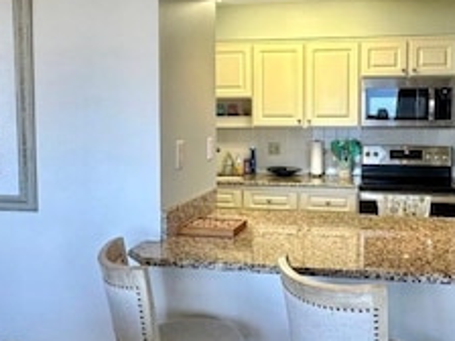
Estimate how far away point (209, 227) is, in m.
2.461
